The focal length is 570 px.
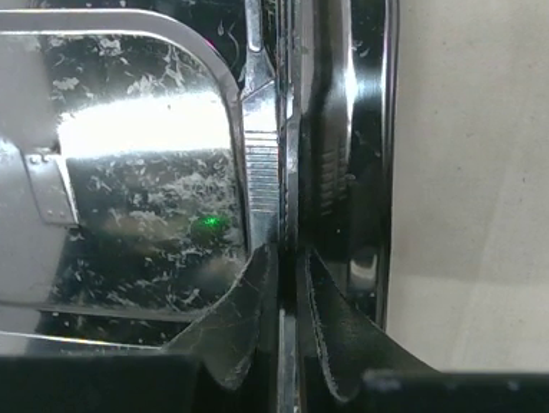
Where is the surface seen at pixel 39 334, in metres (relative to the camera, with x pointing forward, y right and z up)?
(0.187, -0.077, -0.042)

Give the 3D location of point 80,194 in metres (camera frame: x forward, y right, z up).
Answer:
(0.157, -0.053, 0.003)

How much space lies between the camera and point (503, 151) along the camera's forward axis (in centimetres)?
13.1

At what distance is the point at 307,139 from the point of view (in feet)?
0.436

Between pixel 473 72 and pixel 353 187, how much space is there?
38 millimetres

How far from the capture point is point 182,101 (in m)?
0.138

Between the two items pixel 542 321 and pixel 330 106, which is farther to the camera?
pixel 542 321

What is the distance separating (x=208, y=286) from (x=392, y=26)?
0.088m

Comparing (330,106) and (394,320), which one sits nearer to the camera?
(330,106)

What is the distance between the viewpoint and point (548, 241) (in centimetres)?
14.1

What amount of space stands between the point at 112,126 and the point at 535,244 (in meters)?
0.112

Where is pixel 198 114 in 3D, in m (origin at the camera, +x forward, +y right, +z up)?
(0.139, -0.019, 0.023)

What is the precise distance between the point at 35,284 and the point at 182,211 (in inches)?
2.35

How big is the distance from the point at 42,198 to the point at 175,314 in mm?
51

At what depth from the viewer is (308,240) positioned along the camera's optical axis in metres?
0.144

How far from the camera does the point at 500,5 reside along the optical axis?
11.5cm

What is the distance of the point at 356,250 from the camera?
0.143m

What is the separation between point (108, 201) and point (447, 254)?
9.3 centimetres

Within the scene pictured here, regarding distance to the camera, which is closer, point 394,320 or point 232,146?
point 232,146

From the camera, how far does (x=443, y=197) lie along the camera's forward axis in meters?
0.140

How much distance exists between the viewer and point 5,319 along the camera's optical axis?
0.616 feet
